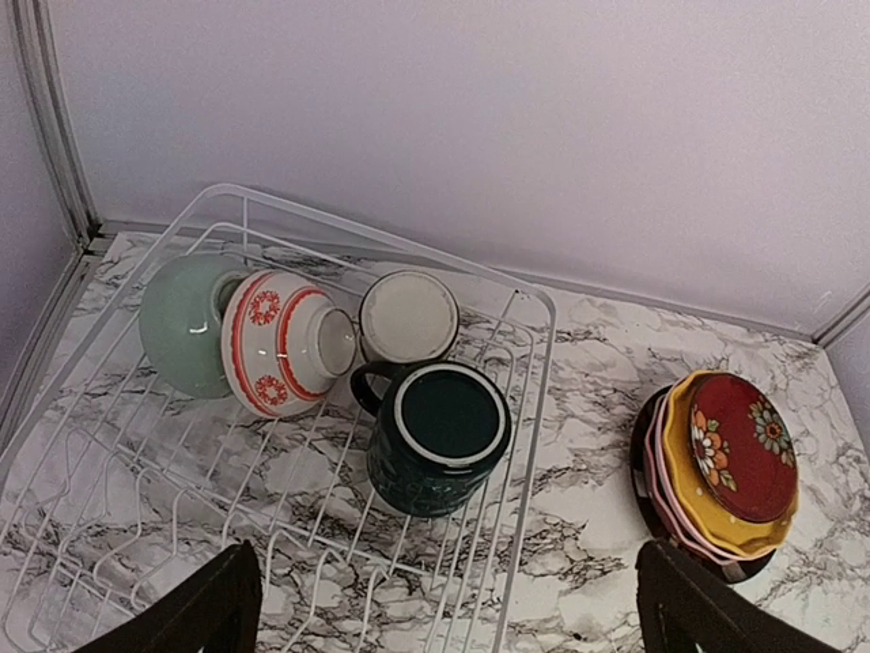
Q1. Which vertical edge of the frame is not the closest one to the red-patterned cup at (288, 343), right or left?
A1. Right

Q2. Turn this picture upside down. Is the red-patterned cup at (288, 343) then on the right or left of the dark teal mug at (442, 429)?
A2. Right

